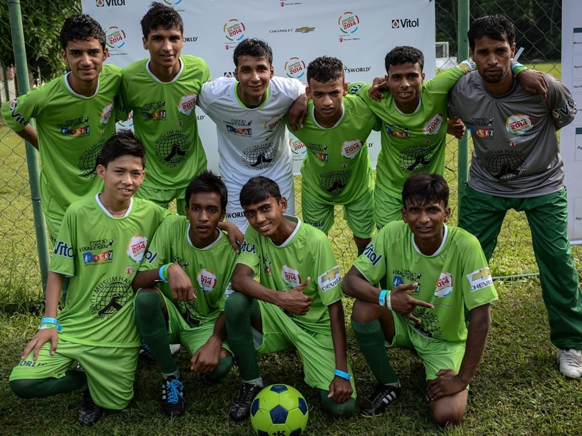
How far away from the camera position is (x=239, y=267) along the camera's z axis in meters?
3.11

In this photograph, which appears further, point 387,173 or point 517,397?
point 387,173

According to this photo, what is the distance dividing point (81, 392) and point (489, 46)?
9.67 ft

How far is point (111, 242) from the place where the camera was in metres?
3.16

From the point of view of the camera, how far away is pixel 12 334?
3.99m

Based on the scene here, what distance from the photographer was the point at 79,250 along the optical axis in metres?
3.14

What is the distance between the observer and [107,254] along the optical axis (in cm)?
316

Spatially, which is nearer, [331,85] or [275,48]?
[331,85]

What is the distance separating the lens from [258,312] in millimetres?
3194

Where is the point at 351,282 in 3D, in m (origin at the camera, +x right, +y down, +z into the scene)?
(0.31, 0.34, 3.01)

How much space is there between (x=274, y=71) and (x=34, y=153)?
5.96 feet

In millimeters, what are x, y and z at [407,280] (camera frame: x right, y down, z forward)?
(615, 333, 3065)

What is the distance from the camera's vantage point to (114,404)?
3.05 meters

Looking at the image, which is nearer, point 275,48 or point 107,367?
point 107,367

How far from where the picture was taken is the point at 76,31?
336 centimetres

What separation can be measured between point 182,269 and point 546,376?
2.12 meters

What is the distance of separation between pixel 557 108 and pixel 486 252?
924mm

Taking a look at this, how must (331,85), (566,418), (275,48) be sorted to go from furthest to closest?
(275,48)
(331,85)
(566,418)

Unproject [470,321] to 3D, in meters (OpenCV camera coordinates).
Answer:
(0.89, 0.51, 2.88)

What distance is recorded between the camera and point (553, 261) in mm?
3329

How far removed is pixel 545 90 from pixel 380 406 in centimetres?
191

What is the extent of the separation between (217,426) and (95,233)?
121 centimetres

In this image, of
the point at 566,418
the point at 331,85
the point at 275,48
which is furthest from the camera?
the point at 275,48
